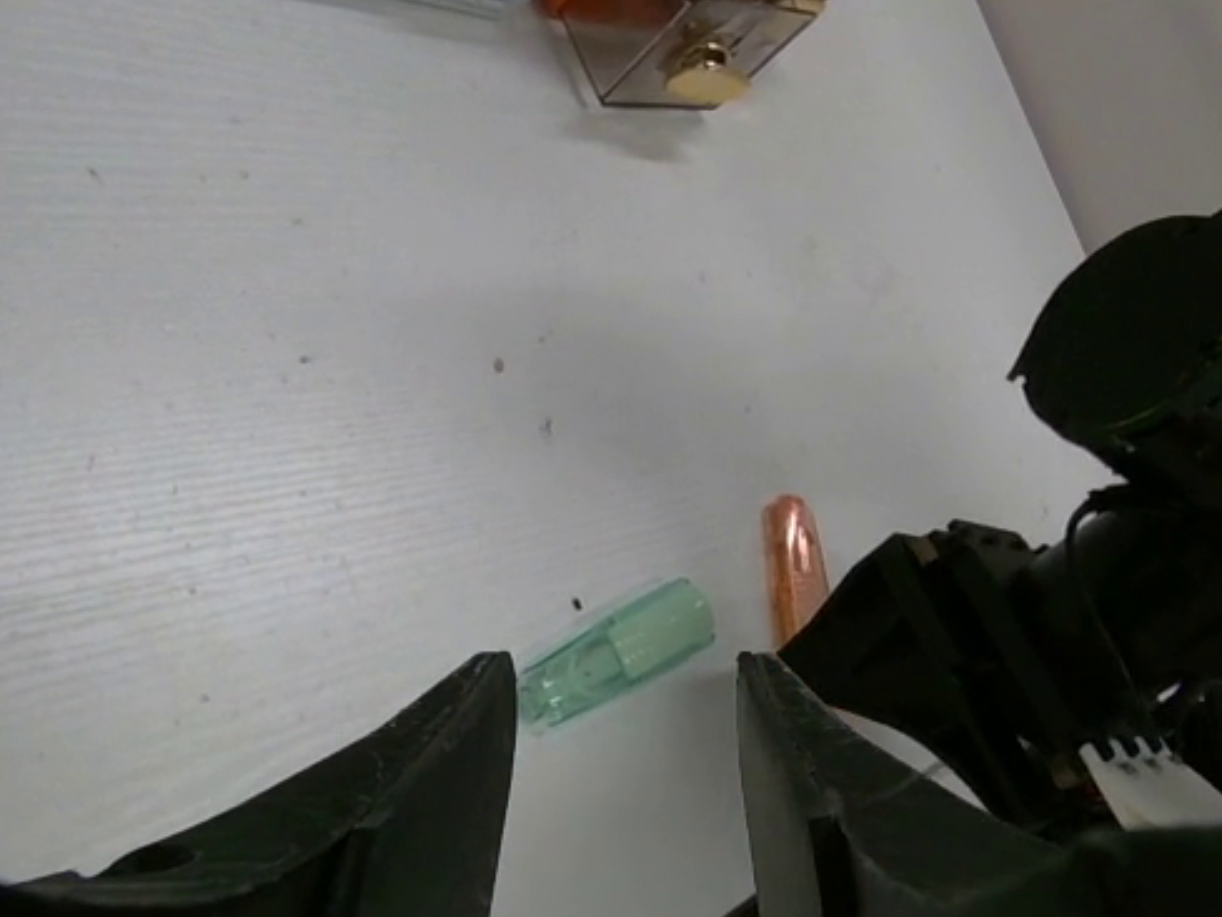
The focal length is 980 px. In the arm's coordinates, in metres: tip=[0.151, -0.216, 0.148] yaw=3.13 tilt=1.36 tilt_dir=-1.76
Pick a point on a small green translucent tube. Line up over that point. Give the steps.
Small green translucent tube: at (647, 637)
Where the gripper would land: (290, 805)
Error right in the picture ≈ 0.109 m
Error up in the picture ≈ 0.065 m
Picture right, in the arm's axes = (cos(yaw), sin(yaw)) = (cos(3.13), sin(3.13)) = (-1.000, 0.012)
Picture up, in the arm's axes = (-sin(yaw), cos(yaw)) = (-0.012, -1.000)
Move = error right * picture right + error up * picture up = 0.109 * (-1.000, 0.012) + 0.065 * (-0.012, -1.000) = (-0.110, -0.064) m
Target = tip + move = (0.151, -0.216) + (-0.110, -0.064) = (0.041, -0.280) m
Length of the move = sqrt((-0.110)^2 + (-0.064)^2) = 0.127 m
Lined up before the move (within 0.02 m)? 0.127 >= 0.02, so no
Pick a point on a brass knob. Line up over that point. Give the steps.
Brass knob: at (704, 76)
Where the gripper would land: (290, 805)
Error right in the picture ≈ 0.117 m
Error up in the picture ≈ 0.309 m
Picture right, in the arm's axes = (cos(yaw), sin(yaw)) = (cos(3.13), sin(3.13)) = (-1.000, 0.012)
Picture up, in the arm's axes = (-sin(yaw), cos(yaw)) = (-0.012, -1.000)
Move = error right * picture right + error up * picture up = 0.117 * (-1.000, 0.012) + 0.309 * (-0.012, -1.000) = (-0.121, -0.308) m
Target = tip + move = (0.151, -0.216) + (-0.121, -0.308) = (0.030, -0.524) m
Length of the move = sqrt((-0.121)^2 + (-0.308)^2) = 0.331 m
Lined up before the move (within 0.02 m)? 0.331 >= 0.02, so no
